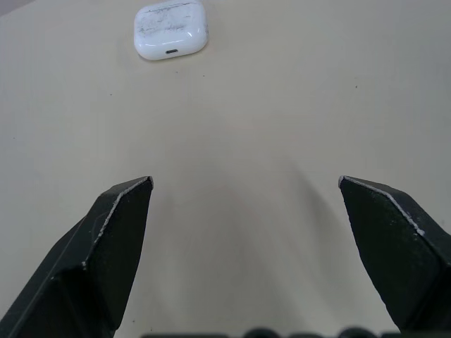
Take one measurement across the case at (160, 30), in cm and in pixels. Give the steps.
True size ~ 4.9 cm
Edge pixels: (134, 33), (207, 25)
Size in pixels = sqrt((207 - 134)**2 + (33 - 25)**2) = 73 px
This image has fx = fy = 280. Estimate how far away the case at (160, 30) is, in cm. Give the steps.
Depth = focal length * true size / size in pixels = 280 * 4.9 / 73 = 18.8 cm
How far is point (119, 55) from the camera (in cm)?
19.1
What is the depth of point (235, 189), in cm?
13.9
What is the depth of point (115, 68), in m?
0.186
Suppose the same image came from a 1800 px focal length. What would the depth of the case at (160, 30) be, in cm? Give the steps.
Depth = focal length * true size / size in pixels = 1800 * 4.9 / 73 = 120.8 cm
